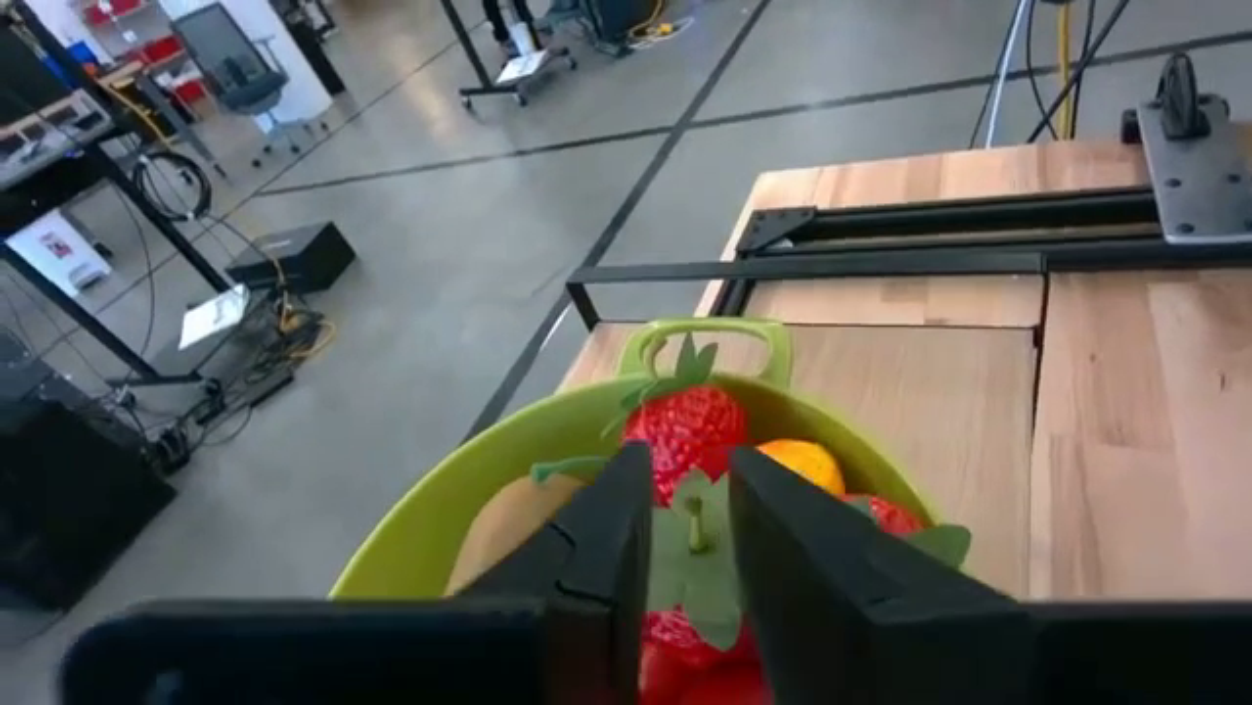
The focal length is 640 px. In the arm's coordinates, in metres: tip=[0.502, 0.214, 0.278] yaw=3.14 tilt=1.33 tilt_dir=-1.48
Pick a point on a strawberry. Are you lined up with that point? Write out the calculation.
Strawberry: pixel (691, 588)
Going straight down, the gripper lands at: (728, 558)
Error right in the image ≈ -0.007 m
Error up in the image ≈ -0.006 m
Image right, in the arm's axes = (cos(yaw), sin(yaw)) = (cos(3.14), sin(3.14)) = (-1.000, 0.002)
Image up, in the arm's axes = (-sin(yaw), cos(yaw)) = (-0.002, -1.000)
Move = error right × image right + error up × image up = -0.007 × (-1.000, 0.002) + (-0.006) × (-0.002, -1.000) = (0.007, 0.006) m
New position = tip + move = (0.502, 0.214) + (0.007, 0.006) = (0.509, 0.220) m
Length of the move = √(0.007² + 0.006²) = 0.009 m
Lined up (within 0.02 m)? 0.009 < 0.02, so yes
